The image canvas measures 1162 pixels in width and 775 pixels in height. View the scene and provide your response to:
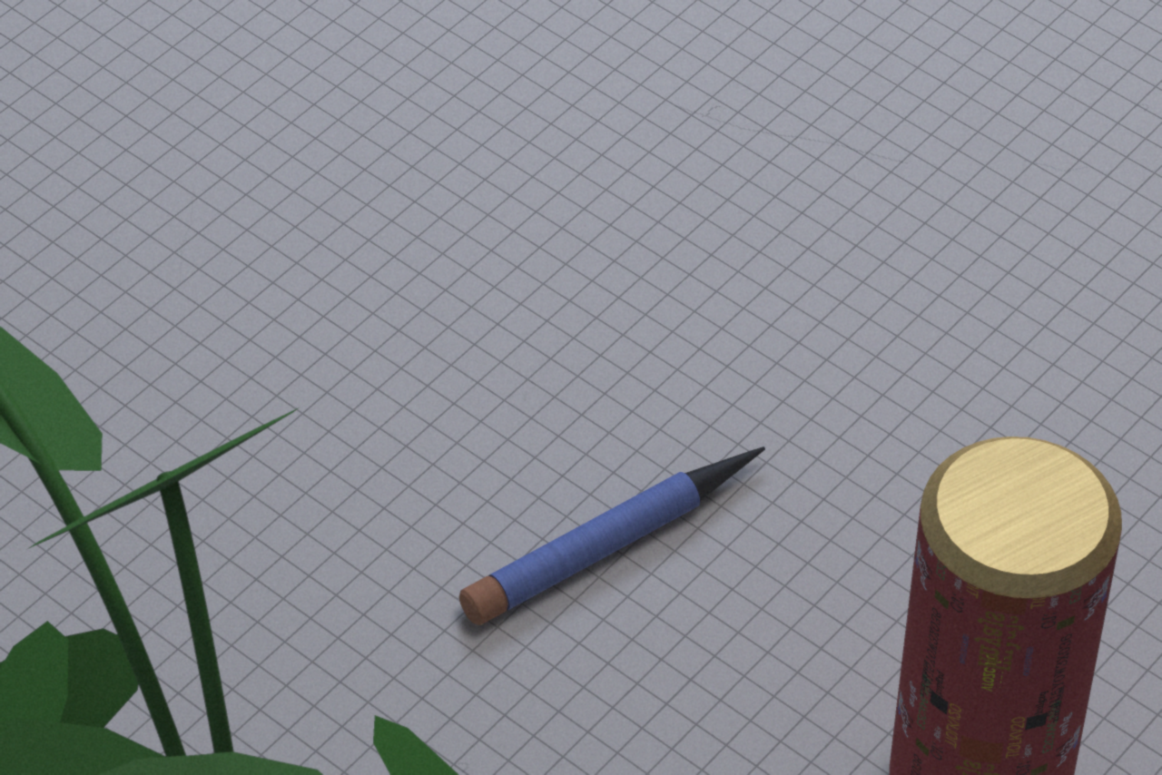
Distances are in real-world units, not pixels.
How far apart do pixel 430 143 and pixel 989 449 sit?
0.319 m

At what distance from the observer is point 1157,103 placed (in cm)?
118.3

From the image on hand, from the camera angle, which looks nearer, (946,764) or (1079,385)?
(946,764)

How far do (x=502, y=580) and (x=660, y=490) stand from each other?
59 mm

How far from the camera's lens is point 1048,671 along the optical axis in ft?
3.012

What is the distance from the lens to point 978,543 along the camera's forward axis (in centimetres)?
89.5

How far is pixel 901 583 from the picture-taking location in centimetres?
105.3

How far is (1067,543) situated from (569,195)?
1.018ft

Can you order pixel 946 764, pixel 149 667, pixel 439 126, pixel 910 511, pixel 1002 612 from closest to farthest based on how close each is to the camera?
pixel 149 667 < pixel 1002 612 < pixel 946 764 < pixel 910 511 < pixel 439 126

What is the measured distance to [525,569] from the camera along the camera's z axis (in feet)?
3.419

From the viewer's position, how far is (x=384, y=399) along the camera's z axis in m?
1.100

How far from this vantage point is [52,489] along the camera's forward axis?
679 millimetres

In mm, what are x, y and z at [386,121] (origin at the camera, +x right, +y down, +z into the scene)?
(-67, -91, 1179)

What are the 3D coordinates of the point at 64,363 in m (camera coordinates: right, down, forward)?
(-0.167, -0.008, 1.110)

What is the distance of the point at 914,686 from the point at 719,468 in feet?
0.468

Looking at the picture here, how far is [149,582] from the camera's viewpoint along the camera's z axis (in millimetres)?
1054

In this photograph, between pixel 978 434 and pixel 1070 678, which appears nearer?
pixel 1070 678
